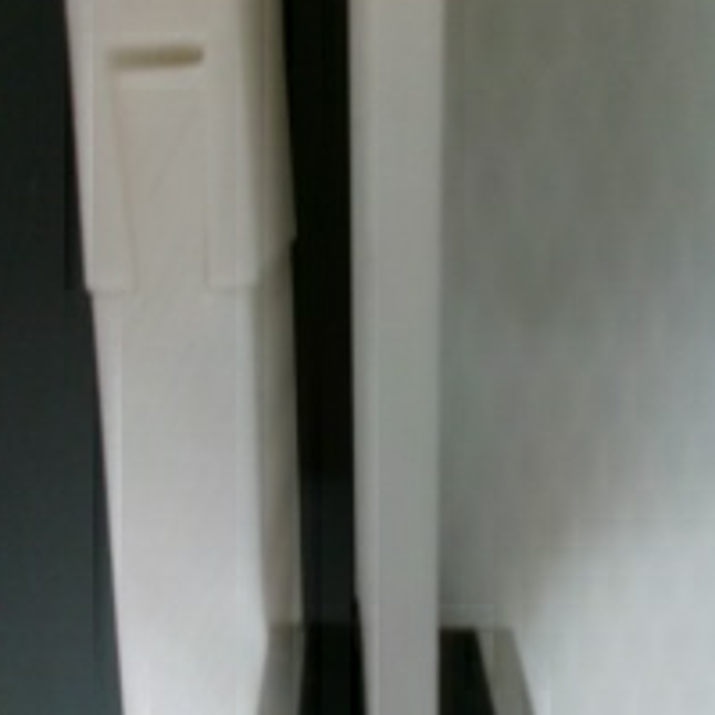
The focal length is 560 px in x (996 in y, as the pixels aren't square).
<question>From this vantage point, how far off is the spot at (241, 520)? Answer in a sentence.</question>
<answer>It's about 0.076 m away.</answer>
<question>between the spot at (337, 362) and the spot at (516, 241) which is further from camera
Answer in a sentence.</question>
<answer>The spot at (337, 362) sits farther back.</answer>
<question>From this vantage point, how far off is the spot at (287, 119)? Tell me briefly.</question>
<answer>Roughly 0.096 m.</answer>
